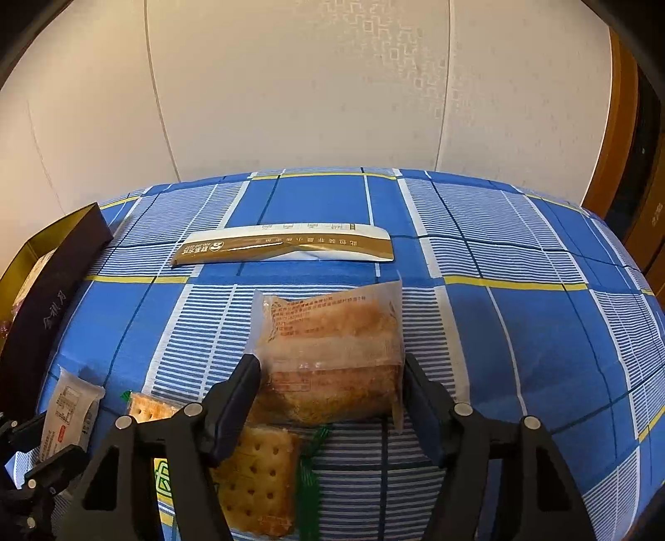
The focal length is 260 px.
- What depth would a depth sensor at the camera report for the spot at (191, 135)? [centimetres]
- 27.6 centimeters
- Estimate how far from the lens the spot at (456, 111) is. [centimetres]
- 24.4 centimeters
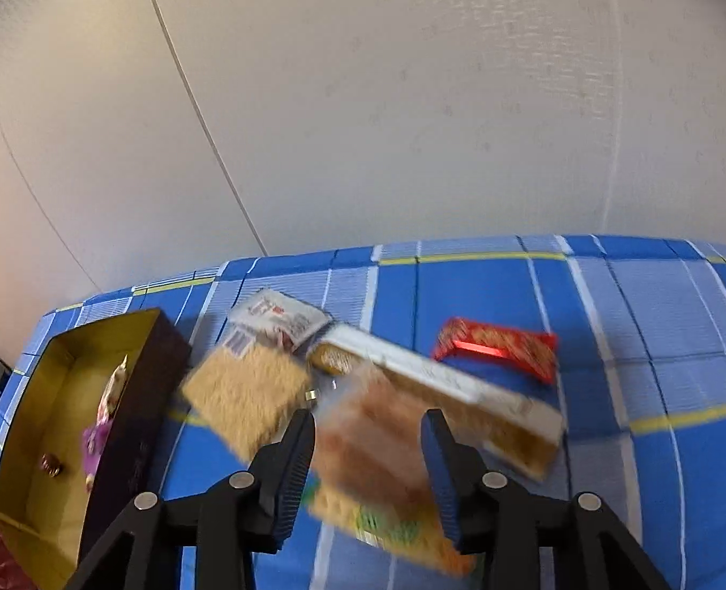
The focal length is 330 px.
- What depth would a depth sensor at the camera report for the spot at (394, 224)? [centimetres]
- 33.5 centimeters
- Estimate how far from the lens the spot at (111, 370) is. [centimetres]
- 27.3 centimeters
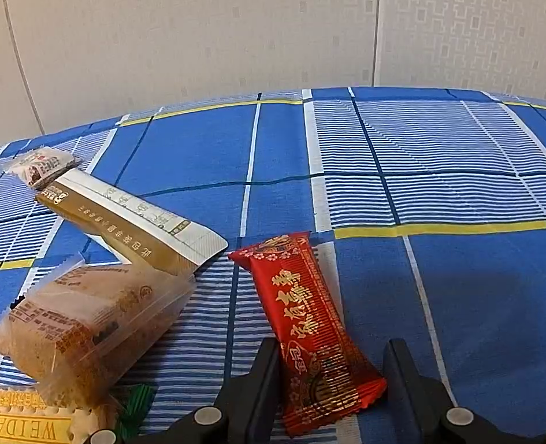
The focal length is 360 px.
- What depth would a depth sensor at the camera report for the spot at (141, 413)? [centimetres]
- 11.1 centimeters
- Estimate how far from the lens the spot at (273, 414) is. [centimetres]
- 9.2 centimeters
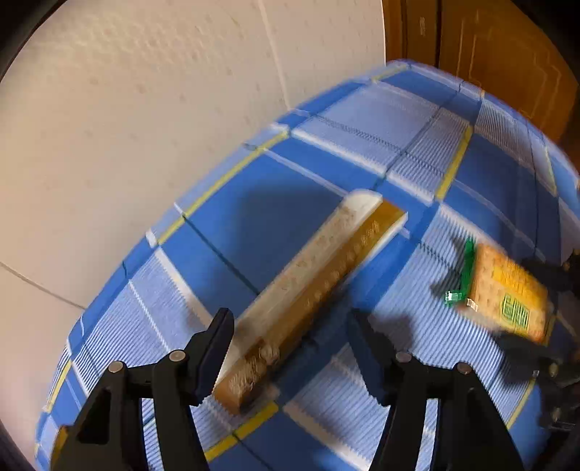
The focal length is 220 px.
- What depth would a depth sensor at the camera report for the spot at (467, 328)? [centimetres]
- 9.9 centimeters
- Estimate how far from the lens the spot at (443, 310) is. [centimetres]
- 10.9 centimeters
